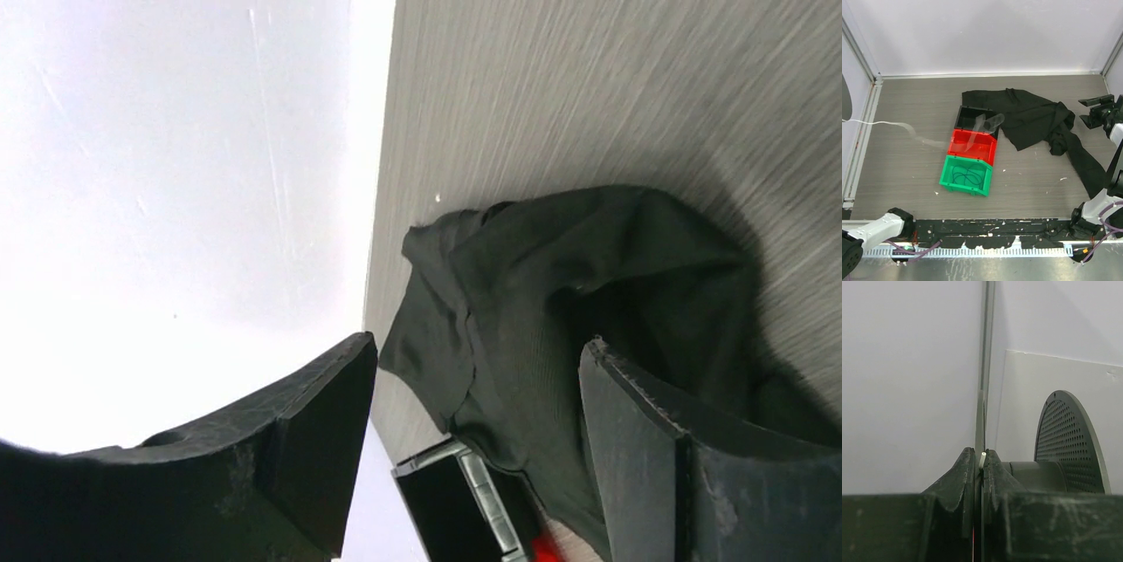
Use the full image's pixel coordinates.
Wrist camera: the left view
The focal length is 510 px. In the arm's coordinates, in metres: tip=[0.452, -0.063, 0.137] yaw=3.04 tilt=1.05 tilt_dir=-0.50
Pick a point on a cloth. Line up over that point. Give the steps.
Cloth: pixel (558, 270)
Where the gripper would land: (691, 267)
Offset right in the image ≈ -0.026 m
Offset up in the image ≈ -0.001 m
Image right, in the arm's axes = (cos(yaw), sin(yaw)) = (cos(3.04), sin(3.04)) = (-0.995, 0.101)
Image up, in the arm's axes = (-sin(yaw), cos(yaw)) = (-0.101, -0.995)
Move = offset right × image right + offset up × image up = -0.026 × (-0.995, 0.101) + (-0.001) × (-0.101, -0.995) = (0.026, -0.002) m
New position = tip + move = (0.452, -0.063) + (0.026, -0.002) = (0.478, -0.065) m
Length of the move = √(0.026² + (-0.002)²) = 0.026 m
Lined up before the move (within 0.02 m)? 0.026 ≥ 0.02, so no
